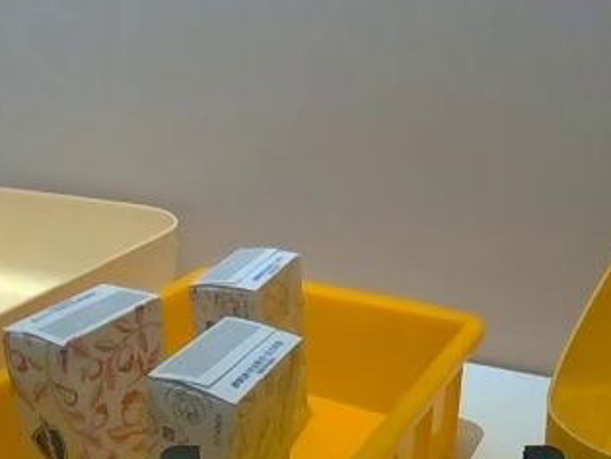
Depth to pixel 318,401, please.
17.7 in
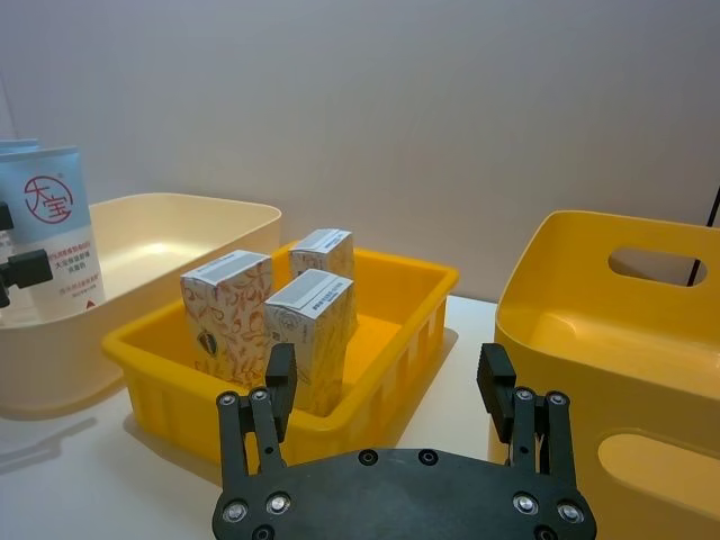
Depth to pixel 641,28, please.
14.7 in
